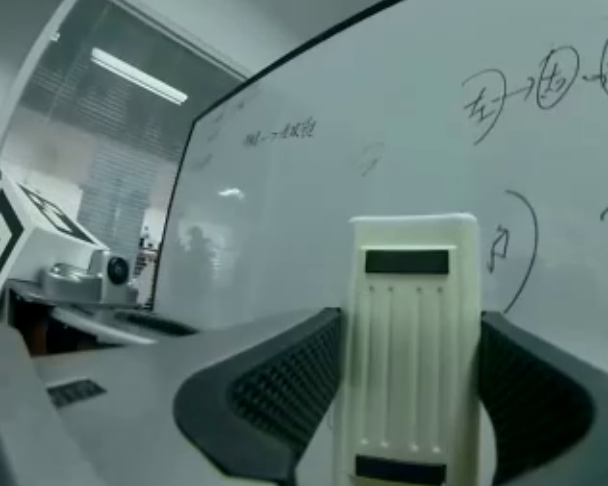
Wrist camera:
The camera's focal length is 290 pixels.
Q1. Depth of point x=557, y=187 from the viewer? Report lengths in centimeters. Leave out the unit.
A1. 15.8

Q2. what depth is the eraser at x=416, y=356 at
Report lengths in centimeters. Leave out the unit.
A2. 9.6

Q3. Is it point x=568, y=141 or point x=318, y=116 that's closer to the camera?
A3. point x=568, y=141

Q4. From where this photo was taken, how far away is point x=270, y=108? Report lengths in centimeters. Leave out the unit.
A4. 52.1

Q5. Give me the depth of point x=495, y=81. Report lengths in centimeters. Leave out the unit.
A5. 19.9

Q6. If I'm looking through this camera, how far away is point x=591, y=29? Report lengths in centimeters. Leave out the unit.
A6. 12.2

